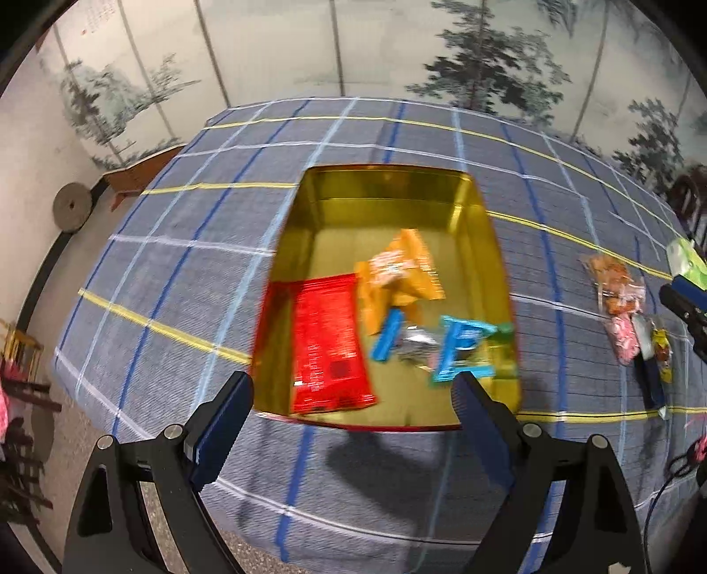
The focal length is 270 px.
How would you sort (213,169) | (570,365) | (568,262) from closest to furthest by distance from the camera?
(570,365) < (568,262) < (213,169)

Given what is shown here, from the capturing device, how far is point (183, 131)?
41.27 inches

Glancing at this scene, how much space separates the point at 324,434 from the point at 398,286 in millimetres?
125

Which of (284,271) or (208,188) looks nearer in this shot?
(284,271)

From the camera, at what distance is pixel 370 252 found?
26.1 cm

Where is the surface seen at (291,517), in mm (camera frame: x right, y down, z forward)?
(-45, 163, 152)

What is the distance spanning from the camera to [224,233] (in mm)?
291

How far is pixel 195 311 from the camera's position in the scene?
243 mm

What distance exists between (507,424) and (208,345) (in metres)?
0.240

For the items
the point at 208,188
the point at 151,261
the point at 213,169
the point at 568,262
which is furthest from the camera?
the point at 213,169

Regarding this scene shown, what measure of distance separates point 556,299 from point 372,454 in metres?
0.230

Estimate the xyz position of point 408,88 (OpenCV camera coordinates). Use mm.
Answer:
(207, -782, 769)

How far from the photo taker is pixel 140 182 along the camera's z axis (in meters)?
1.329

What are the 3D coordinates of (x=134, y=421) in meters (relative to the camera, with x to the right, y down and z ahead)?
(-0.219, 0.123, 0.187)

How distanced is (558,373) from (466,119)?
1.549 feet

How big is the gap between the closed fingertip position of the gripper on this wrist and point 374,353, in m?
0.080

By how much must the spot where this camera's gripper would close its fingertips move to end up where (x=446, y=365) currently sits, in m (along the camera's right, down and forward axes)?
(0.067, 0.012, 0.051)

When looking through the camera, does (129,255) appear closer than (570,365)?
No

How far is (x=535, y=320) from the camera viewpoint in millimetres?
213

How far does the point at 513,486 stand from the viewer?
0.156 feet

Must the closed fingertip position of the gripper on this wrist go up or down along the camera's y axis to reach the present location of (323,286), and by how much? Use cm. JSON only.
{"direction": "up", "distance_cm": 4.6}

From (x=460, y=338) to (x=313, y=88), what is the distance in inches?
43.88

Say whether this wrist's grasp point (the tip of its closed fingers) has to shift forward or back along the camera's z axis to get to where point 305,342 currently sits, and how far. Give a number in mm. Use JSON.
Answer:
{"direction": "forward", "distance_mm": 74}

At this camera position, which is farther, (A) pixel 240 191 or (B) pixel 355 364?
(A) pixel 240 191

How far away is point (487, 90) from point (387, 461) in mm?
1099

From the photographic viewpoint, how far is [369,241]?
268 millimetres

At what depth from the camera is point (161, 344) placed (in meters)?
0.227
